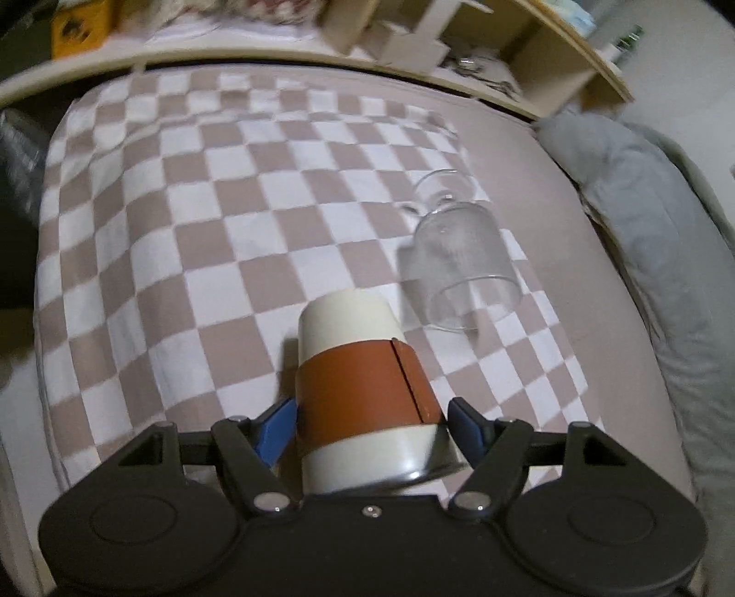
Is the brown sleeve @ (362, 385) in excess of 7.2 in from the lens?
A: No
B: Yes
A
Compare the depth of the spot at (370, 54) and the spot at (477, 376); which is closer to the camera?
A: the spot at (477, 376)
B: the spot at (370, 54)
A
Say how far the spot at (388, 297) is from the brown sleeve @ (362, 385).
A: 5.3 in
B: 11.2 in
A
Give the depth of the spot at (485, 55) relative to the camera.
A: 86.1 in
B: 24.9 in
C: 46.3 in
B
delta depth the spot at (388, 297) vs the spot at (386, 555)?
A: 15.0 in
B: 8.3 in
B
